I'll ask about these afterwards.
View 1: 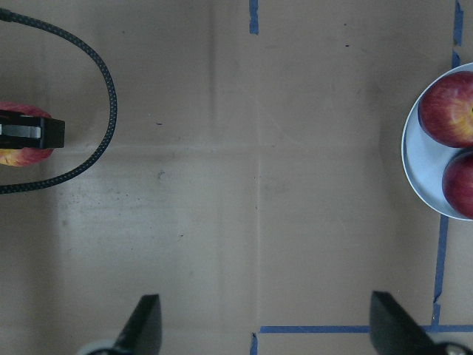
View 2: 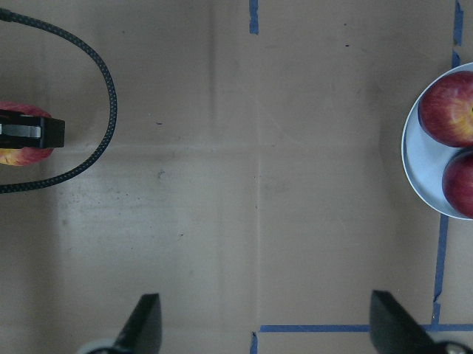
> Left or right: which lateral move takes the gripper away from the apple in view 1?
left
